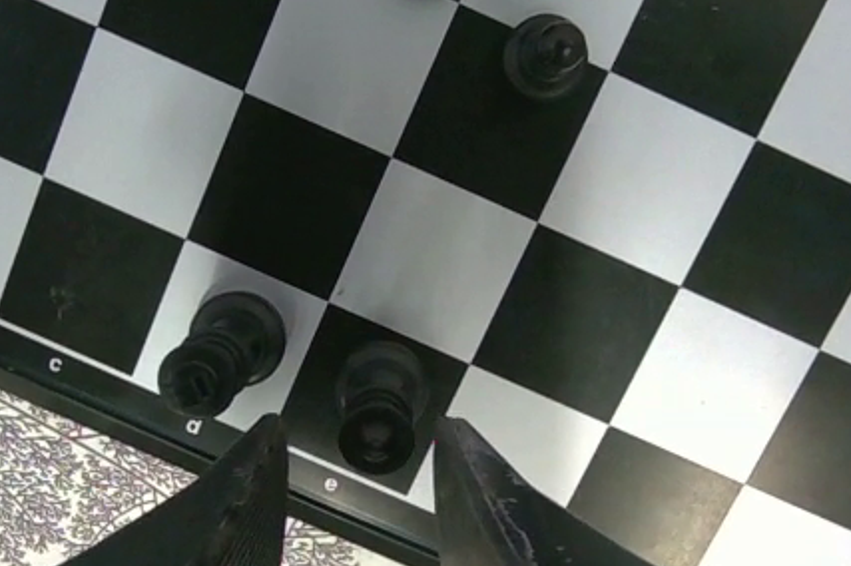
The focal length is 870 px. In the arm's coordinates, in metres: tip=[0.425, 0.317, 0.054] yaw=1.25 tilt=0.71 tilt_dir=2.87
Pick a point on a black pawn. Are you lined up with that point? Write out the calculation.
Black pawn: pixel (226, 357)
Spot straight below the gripper: (362, 430)
Offset right in the image ~ -0.023 m
Offset up in the image ~ 0.012 m
Image right, in the arm's axes = (cos(yaw), sin(yaw)) = (cos(1.25), sin(1.25)) = (0.315, 0.949)
Image up, in the arm's axes = (-sin(yaw), cos(yaw)) = (-0.949, 0.315)
Move = offset right * image right + offset up * image up = -0.023 * (0.315, 0.949) + 0.012 * (-0.949, 0.315) = (-0.019, -0.018) m
Goal = tip + move = (0.425, 0.317) + (-0.019, -0.018) = (0.406, 0.299) m
Distance to move = sqrt((-0.019)**2 + (-0.018)**2) = 0.026 m
Lined up (within 0.02 m)? 0.026 >= 0.02, so no
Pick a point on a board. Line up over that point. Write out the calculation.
Board: pixel (86, 96)
Spot straight below the gripper: (362, 430)
Offset right in the image ~ -0.056 m
Offset up in the image ~ 0.060 m
Image right, in the arm's axes = (cos(yaw), sin(yaw)) = (cos(1.25), sin(1.25)) = (0.315, 0.949)
Image up, in the arm's axes = (-sin(yaw), cos(yaw)) = (-0.949, 0.315)
Move = offset right * image right + offset up * image up = -0.056 * (0.315, 0.949) + 0.060 * (-0.949, 0.315) = (-0.075, -0.034) m
Goal = tip + move = (0.425, 0.317) + (-0.075, -0.034) = (0.350, 0.283) m
Distance to move = sqrt((-0.075)**2 + (-0.034)**2) = 0.082 m
Lined up before moving (within 0.02 m)? 0.082 >= 0.02, so no
